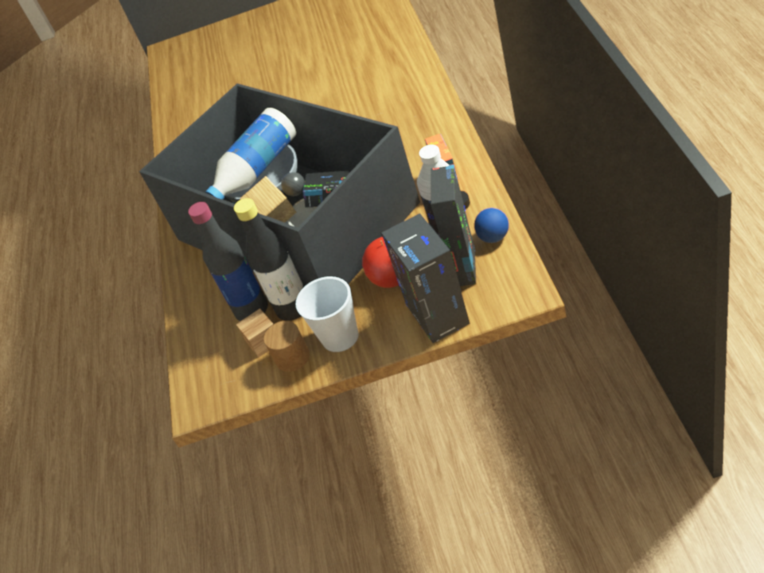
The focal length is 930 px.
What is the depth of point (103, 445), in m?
2.27
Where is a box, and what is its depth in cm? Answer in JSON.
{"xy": [426, 277], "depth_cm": 130.9}
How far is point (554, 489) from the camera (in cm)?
189.3
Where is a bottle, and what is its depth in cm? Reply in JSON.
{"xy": [270, 262], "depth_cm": 141.2}
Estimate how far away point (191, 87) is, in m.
2.08
